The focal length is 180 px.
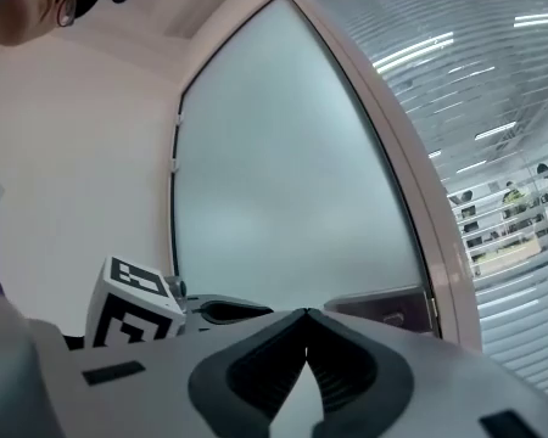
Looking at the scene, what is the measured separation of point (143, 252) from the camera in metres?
0.715

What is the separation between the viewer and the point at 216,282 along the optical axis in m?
0.557

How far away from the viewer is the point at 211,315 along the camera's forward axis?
20.4cm

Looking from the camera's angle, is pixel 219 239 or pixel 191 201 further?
pixel 191 201

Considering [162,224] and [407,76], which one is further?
[162,224]

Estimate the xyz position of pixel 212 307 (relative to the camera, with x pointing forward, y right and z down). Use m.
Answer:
(0.208, -0.076, 0.104)

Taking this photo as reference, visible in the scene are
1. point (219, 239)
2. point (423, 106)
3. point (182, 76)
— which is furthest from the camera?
point (182, 76)

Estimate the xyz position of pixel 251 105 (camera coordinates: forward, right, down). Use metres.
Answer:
(0.523, -0.079, -0.351)

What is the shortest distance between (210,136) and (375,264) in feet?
2.330

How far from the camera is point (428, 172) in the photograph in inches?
7.37

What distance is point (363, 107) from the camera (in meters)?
0.276

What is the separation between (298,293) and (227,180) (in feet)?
1.275

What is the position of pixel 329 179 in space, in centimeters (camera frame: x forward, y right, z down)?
(32.4, 10.1, -7.4)

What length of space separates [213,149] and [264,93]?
271 mm

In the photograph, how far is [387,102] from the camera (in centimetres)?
22.9

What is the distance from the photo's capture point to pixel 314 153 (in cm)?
35.2

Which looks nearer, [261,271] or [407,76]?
[407,76]

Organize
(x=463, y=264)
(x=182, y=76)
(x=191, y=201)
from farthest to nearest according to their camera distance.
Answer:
1. (x=182, y=76)
2. (x=191, y=201)
3. (x=463, y=264)

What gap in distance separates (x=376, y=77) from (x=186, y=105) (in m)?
1.101

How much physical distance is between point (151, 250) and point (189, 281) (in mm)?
223

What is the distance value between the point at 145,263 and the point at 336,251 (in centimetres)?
78.2

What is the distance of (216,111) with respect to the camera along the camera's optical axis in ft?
2.246

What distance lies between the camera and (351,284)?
0.911ft
